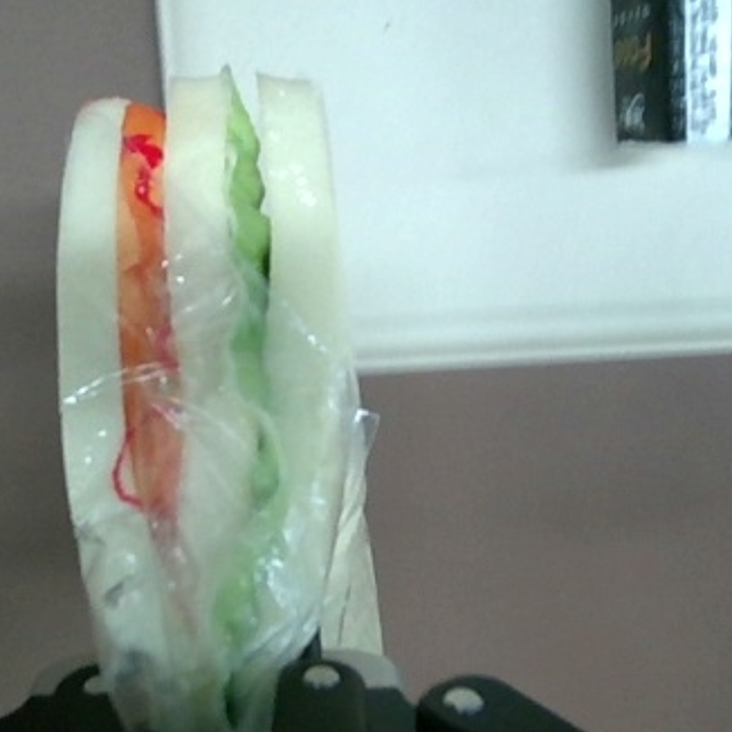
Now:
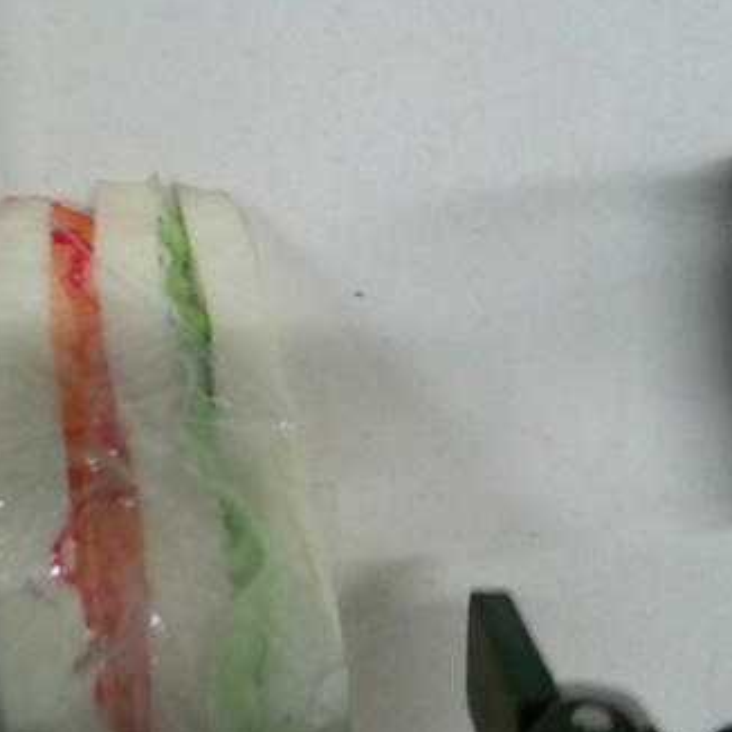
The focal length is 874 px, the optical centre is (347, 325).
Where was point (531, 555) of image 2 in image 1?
[480, 181]
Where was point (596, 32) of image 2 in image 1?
out of view
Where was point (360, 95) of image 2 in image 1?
out of view
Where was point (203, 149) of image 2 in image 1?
out of view
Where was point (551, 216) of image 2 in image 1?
out of view
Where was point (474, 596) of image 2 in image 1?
on the gripper
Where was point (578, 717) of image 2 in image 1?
on the gripper
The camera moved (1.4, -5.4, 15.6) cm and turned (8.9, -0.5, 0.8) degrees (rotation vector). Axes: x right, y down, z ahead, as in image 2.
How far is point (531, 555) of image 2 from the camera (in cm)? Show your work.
In image 1: (480, 181)
Lens distortion: small
With the camera's turn undone = (480, 181) rotated by (-8.9, 0.5, -0.8) degrees = (485, 316)
Disparity in y = 316 - 555 = -239 px
Pixels from centre = 316 - 325 = -9 px
Depth = (focal length × move down - pixels from centre × move ahead) / disparity = (874 × (-5.4) - (-9) × 15.6) / (-239) = (-4719.6 - (-140.4)) / (-239) = -4579.2 / (-239) = 19.2 cm
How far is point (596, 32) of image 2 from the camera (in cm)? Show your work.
In image 1: out of view, so can't triangulate
Depth by eye ≈ 18.3 cm
